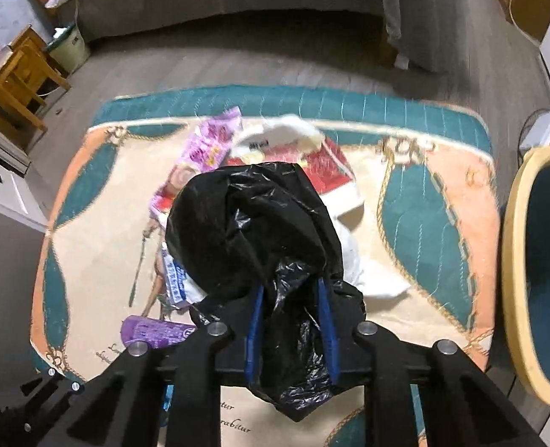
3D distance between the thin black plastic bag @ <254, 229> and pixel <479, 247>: 17.1 cm.
